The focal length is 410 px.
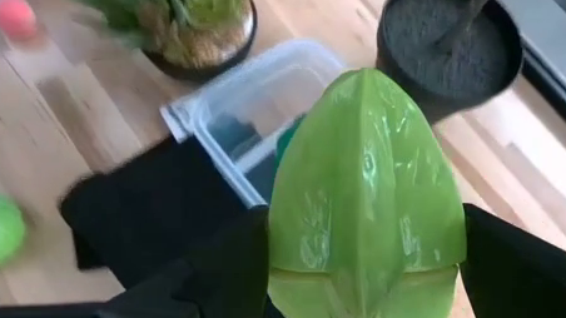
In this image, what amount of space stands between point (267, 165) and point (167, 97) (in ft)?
0.370

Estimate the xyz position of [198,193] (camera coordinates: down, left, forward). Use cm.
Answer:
(2.8, 6.7, 34.0)

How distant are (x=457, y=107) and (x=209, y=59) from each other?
7.87 inches

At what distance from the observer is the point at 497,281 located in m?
0.077

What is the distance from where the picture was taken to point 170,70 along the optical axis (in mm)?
339

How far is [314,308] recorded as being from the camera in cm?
9.9

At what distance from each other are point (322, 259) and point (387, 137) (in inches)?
1.23

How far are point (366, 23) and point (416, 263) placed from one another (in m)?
0.383

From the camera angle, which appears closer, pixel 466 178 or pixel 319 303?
pixel 319 303

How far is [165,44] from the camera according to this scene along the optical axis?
316 millimetres

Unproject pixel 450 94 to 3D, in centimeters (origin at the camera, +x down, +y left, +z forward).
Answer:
(-5.1, -13.3, 30.8)

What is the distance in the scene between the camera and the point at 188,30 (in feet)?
1.058

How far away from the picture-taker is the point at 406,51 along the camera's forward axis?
1.047ft

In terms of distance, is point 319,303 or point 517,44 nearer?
point 319,303

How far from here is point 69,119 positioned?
36.9 centimetres

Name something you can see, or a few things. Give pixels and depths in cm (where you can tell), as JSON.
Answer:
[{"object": "clear tupperware", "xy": [257, 104]}, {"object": "light green leafy toy vegetable", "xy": [362, 195], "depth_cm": 8.4}]

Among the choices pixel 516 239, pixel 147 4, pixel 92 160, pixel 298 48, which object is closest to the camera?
pixel 516 239

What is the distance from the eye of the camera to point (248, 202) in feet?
0.868
